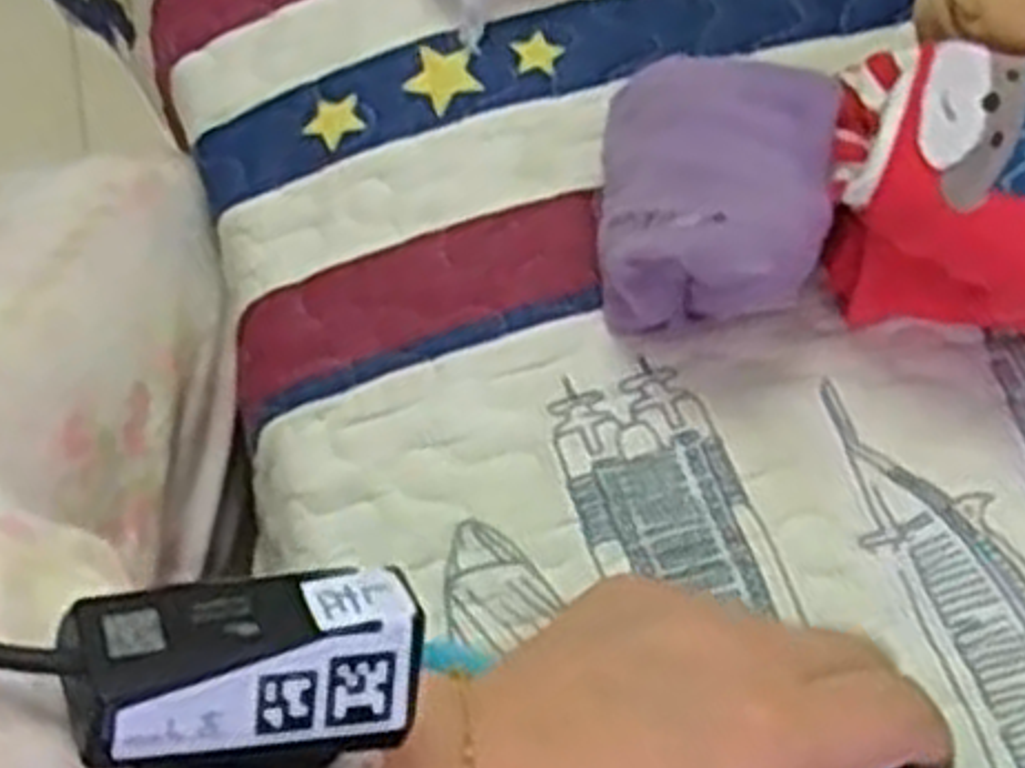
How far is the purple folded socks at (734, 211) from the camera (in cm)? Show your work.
Opposite edges: (718, 57), (718, 325)
True size ≈ 7.7 cm
Size in the image = 325 - 57 = 268 px
Focal length ≈ 1540 px
Depth = focal length * true size / size in the image = 1540 * 7.7 / 268 = 44.2 cm
